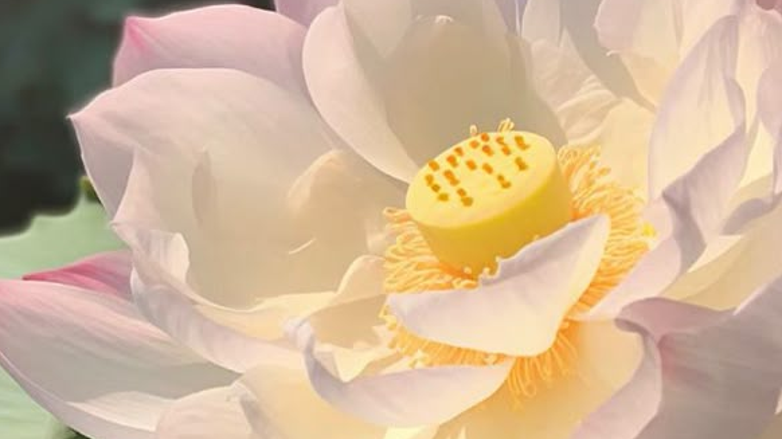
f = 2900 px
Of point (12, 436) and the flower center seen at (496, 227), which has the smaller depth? the flower center seen at (496, 227)
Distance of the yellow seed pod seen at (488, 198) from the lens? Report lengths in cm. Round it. 58 cm
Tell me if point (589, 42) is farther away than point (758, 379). yes
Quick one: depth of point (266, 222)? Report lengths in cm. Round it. 60 cm
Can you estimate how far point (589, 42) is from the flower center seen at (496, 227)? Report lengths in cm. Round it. 5 cm
